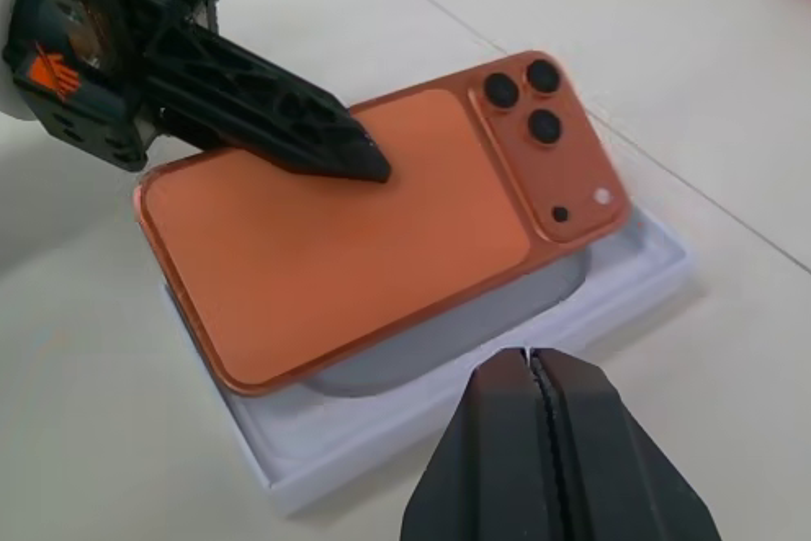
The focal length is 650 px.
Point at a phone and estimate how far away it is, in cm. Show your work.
Position in the image: (492, 134)
Endpoints: (175, 298), (583, 109)
Size in pixels = √((583 − 175)² + (298 − 109)²) = 450 px
Physical size ≈ 15.4 cm
Distance from the camera = focal length × physical size / size in pixels = 650 × 15.4 / 450 = 22.2 cm
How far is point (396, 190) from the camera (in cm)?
20.4
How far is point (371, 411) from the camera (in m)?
0.198
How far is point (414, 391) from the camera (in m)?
0.203
